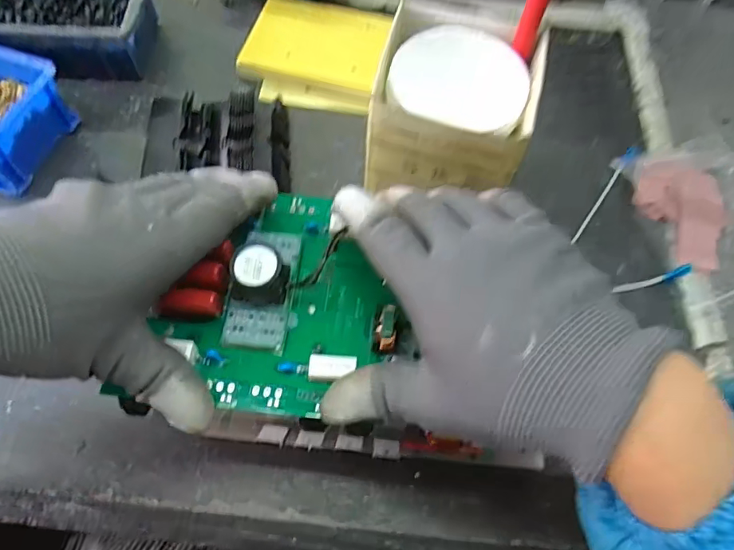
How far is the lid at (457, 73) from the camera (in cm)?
34.9
